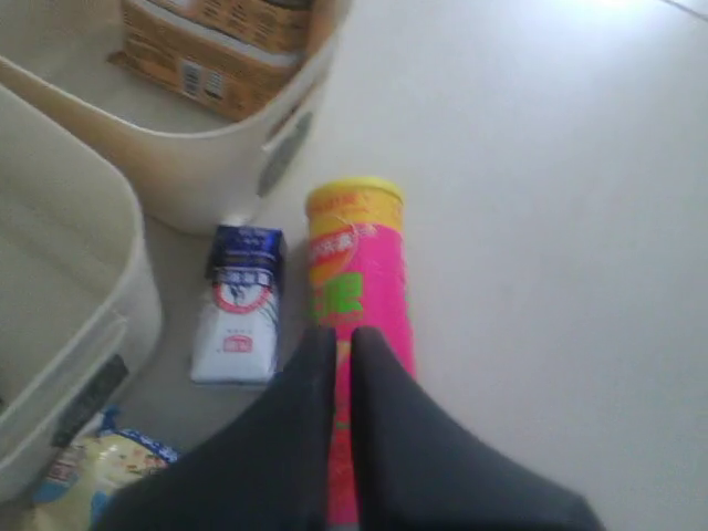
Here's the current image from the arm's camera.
- Is point (x=154, y=444) farther from the camera than point (x=152, y=363), or is it the other way around?
- Point (x=152, y=363)
- Find the depth of the pink cylinder at (x=360, y=278). In inches, please. A rough figure will do.
- 13 in
- What's the spatial distance between the pink cylinder at (x=360, y=278) and point (x=269, y=91) (inches)? A rough figure will do.
- 7 in
- For this image, determine the depth of point (x=500, y=75). In inches, please. A rough figure will do.
- 20 in
